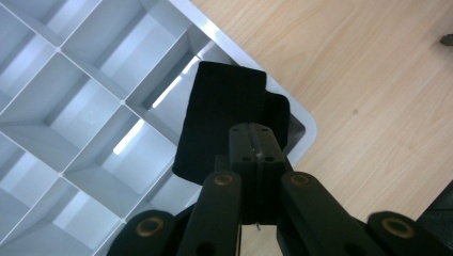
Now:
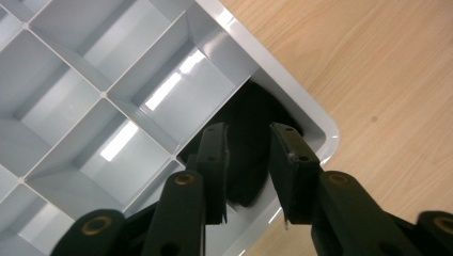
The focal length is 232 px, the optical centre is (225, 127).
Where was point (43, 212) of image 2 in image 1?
[72, 203]
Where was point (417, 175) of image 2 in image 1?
[395, 159]
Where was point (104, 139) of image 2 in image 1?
[120, 138]
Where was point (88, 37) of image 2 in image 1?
[103, 52]
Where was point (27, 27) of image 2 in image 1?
[59, 50]
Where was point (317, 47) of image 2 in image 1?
[302, 50]
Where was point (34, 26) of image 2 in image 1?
[64, 48]
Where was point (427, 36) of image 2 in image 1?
[400, 36]
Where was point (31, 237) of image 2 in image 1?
[64, 224]
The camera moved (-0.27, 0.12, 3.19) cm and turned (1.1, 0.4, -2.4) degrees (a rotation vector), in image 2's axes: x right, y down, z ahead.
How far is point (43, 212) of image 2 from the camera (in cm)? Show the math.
Same point in image 1: (72, 203)
Lens distortion: small
With the camera's turn undone = (72, 203) rotated by (-1.1, -0.4, 2.4) degrees = (66, 202)
Parallax in x = 66 - 43 = 23 px
Pixels from centre = 66 - 225 = -159 px
Depth = (focal length × move right - pixels from centre × move ahead) / parallax = (232 × (-0.27) - (-159) × 3.19) / 23 = (-62.64 - (-507.21)) / 23 = 444.57 / 23 = 19.3 cm
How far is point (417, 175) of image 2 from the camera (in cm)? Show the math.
Same point in image 1: (395, 159)
Lens distortion: small
With the camera's turn undone = (395, 159) rotated by (-1.1, -0.4, 2.4) degrees = (391, 170)
Parallax in x = 391 - 417 = -26 px
Pixels from centre = 391 - 225 = 166 px
Depth = (focal length × move right - pixels from centre × move ahead) / parallax = (232 × (-0.27) - 166 × 3.19) / (-26) = (-62.64 - 529.54) / (-26) = -592.18 / (-26) = 22.8 cm
